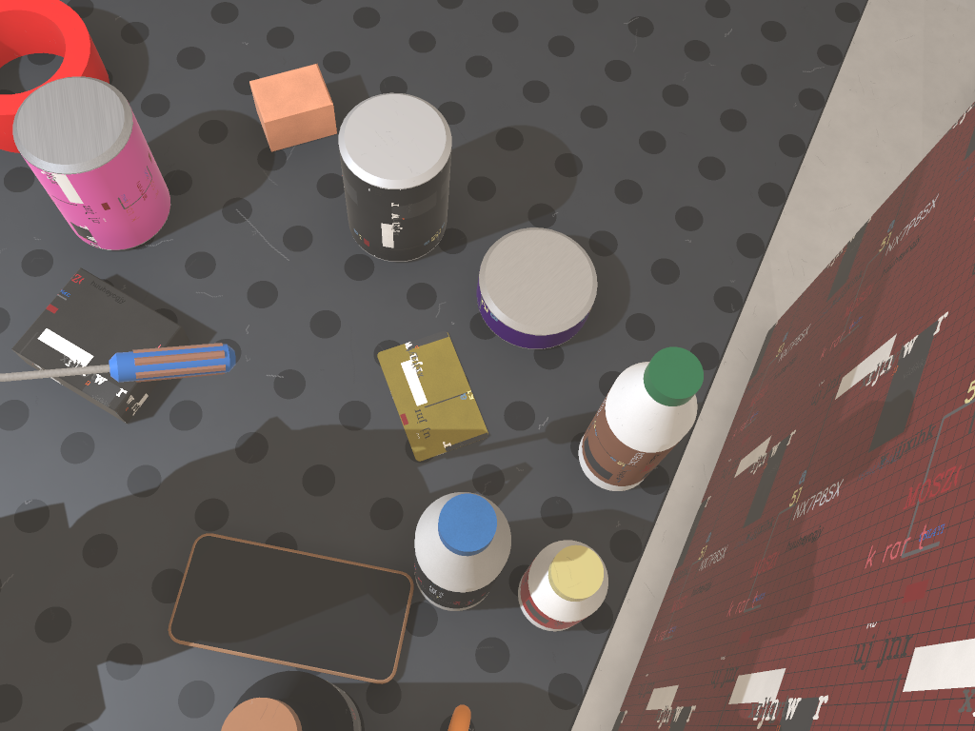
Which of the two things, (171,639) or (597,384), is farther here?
(597,384)

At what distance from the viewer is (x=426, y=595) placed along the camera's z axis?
1.970ft

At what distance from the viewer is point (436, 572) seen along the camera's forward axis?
1.675 feet

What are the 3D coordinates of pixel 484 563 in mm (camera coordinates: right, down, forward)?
(-2, 106, 503)

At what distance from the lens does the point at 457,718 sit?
1.751ft

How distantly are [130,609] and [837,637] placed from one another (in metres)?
0.467

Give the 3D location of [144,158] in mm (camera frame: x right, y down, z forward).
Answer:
(-231, -139, 632)

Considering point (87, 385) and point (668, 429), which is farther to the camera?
point (87, 385)

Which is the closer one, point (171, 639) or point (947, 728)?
point (947, 728)

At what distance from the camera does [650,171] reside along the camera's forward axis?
747 millimetres

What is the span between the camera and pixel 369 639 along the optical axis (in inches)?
23.48

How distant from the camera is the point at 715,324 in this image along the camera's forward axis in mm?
703

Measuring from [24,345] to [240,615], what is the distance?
0.232 meters

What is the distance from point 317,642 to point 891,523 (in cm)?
38.9

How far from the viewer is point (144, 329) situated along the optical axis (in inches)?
25.12

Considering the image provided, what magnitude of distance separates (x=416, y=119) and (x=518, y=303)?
142mm

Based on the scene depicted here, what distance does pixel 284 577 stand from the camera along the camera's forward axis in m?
0.606
